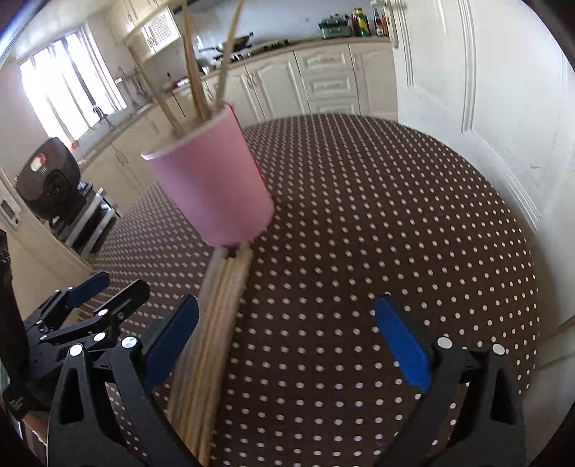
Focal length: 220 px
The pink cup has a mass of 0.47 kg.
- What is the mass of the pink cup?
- The pink cup has a mass of 0.47 kg.
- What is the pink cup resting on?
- The pink cup is on the table with the dotted brown cover.
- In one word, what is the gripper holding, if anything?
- Nothing
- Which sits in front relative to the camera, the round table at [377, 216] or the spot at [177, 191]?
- the spot at [177, 191]
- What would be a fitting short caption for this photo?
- Robot gripper over a kitchen table
